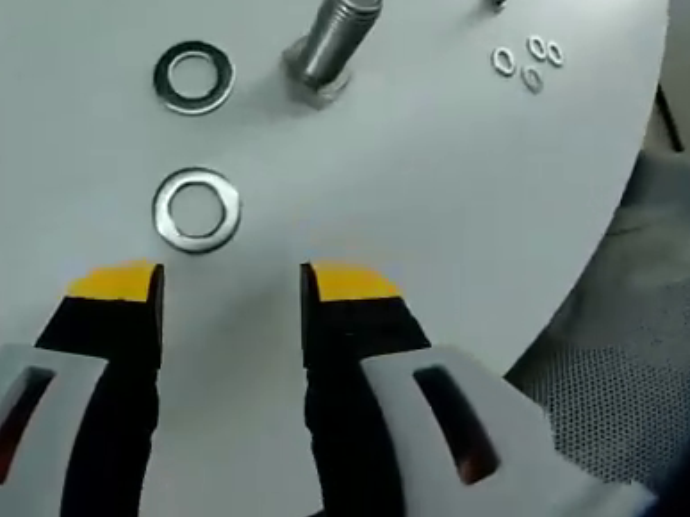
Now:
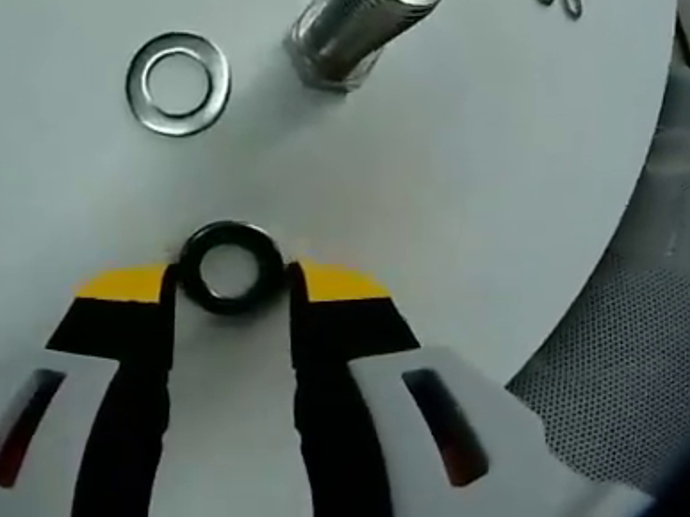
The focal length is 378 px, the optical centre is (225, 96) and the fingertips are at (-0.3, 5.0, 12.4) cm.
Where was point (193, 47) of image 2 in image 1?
[209, 53]
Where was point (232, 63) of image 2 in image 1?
[238, 69]
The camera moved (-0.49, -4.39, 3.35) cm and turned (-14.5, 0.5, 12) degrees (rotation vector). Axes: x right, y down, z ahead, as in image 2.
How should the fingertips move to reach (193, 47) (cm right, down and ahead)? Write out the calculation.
Same point in image 1: (209, 53)
Lens distortion: small
Corrected for the turn = (209, 53) rotated by (14.5, -0.5, -12) degrees = (185, -43)
Parallax in y = -43 - 47 = -90 px
Pixels from centre = -43 - 96 = -139 px
Depth = (focal length * move down - pixels from centre * move ahead) / parallax = (378 * (-4.39) - (-139) * 3.35) / (-90) = (-1659.42 - (-465.65)) / (-90) = -1193.77 / (-90) = 13.3 cm
Right of the camera = (x - centre x) * depth / focal length = (193 - 225) * 13.3 / 378 = -1.1 cm
Down from the camera = (y - centre y) * depth / focal length = (47 - 96) * 13.3 / 378 = -1.7 cm
From the fingertips = (right, down, depth) - fingertips = (-1.1, -1.7, 13.3) - (-0.3, 5.0, 12.4) = (-0.8, -6.7, 0.9) cm
Between the fingers? no
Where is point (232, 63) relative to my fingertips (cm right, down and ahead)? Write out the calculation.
Same point in image 1: (238, 69)
Lens distortion: small
Corrected for the turn = (238, 69) rotated by (14.5, -0.5, -12) degrees = (219, -32)
Parallax in y = -32 - 63 = -95 px
Pixels from centre = -32 - 96 = -128 px
Depth = (focal length * move down - pixels from centre * move ahead) / parallax = (378 * (-4.39) - (-128) * 3.35) / (-95) = (-1659.42 - (-428.8)) / (-95) = -1230.62 / (-95) = 13.0 cm
Right of the camera = (x - centre x) * depth / focal length = (232 - 225) * 13.0 / 378 = 0.2 cm
Down from the camera = (y - centre y) * depth / focal length = (63 - 96) * 13.0 / 378 = -1.1 cm
From the fingertips = (right, down, depth) - fingertips = (0.2, -1.1, 13.0) - (-0.3, 5.0, 12.4) = (0.5, -6.1, 0.6) cm
Between the fingers? no
